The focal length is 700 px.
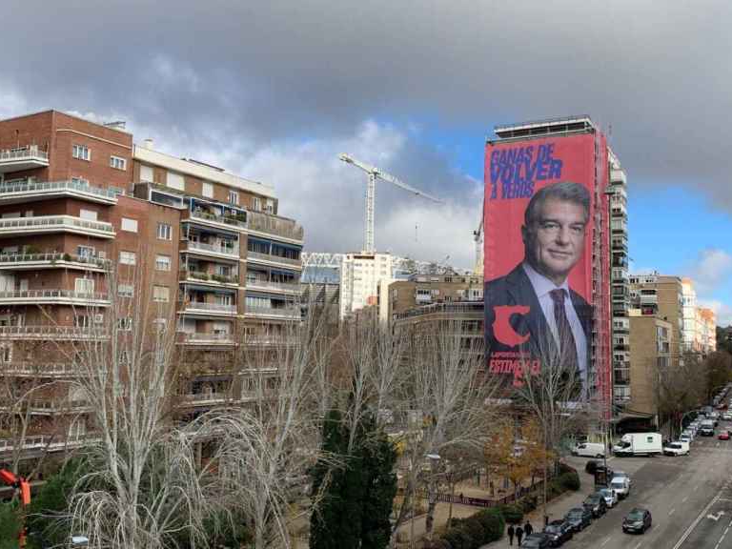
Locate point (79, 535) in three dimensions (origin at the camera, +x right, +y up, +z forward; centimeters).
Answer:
(-624, -569, 1563)

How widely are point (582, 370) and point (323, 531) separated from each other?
53790 millimetres

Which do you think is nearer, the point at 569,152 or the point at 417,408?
the point at 417,408

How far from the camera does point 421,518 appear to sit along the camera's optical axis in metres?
42.6

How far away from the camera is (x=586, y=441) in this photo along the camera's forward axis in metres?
71.9

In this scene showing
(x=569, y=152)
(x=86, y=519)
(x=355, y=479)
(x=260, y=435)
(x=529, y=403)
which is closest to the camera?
(x=86, y=519)

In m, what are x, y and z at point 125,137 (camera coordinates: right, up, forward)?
(-17.43, 9.92, 51.80)

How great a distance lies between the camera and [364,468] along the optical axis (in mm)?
28038

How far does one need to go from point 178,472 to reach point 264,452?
6.81 feet

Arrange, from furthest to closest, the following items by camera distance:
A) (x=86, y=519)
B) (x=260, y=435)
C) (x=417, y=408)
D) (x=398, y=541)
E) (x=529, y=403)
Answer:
(x=529, y=403) → (x=417, y=408) → (x=398, y=541) → (x=260, y=435) → (x=86, y=519)

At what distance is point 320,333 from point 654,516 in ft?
83.4

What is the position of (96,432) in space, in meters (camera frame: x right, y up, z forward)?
(-8.90, -5.23, 23.69)

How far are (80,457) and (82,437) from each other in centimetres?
365

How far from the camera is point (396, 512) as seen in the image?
41.0m

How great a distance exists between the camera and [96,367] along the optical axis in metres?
15.5

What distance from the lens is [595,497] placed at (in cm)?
4555

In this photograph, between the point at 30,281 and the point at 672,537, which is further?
the point at 30,281

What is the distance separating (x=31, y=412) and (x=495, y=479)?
33960 mm

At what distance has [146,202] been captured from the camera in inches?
1996

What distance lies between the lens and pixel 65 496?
20.4 metres

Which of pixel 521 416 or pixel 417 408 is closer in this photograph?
pixel 417 408

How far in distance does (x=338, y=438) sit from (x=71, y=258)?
25.6m

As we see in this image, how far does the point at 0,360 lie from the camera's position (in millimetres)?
34572
